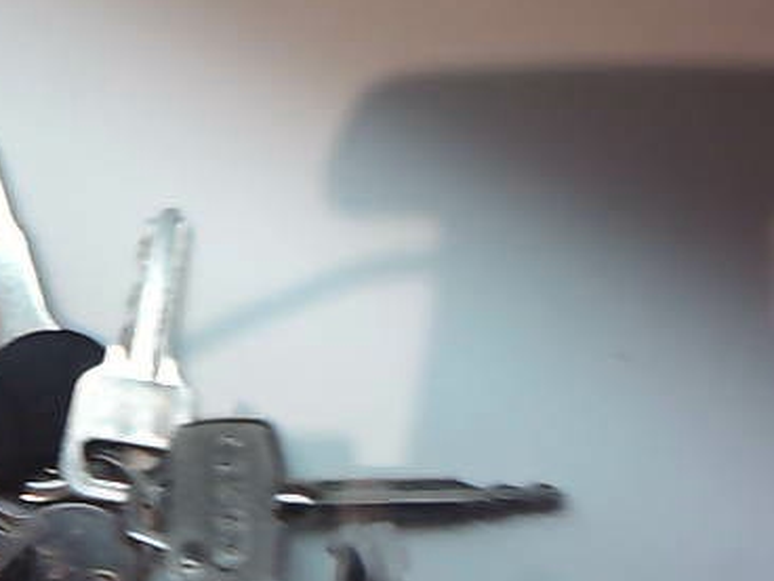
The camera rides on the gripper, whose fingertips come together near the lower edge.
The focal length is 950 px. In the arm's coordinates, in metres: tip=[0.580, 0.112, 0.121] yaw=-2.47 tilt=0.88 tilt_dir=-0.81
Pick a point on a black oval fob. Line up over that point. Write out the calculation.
Black oval fob: at (15, 405)
Where the gripper would land: (273, 543)
Error right in the image ≈ -0.044 m
Error up in the image ≈ 0.021 m
Image right, in the arm's axes = (cos(yaw), sin(yaw)) = (cos(-2.47), sin(-2.47)) = (-0.783, -0.622)
Image up, in the arm's axes = (-sin(yaw), cos(yaw)) = (0.622, -0.783)
Move = error right · image right + error up · image up = -0.044 · (-0.783, -0.622) + 0.021 · (0.622, -0.783) = (0.048, 0.011) m
New position = tip + move = (0.580, 0.112) + (0.048, 0.011) = (0.628, 0.123) m
Distance to move = √(0.048² + 0.011²) = 0.049 m
Lined up already (within 0.02 m)? 0.049 ≥ 0.02, so no
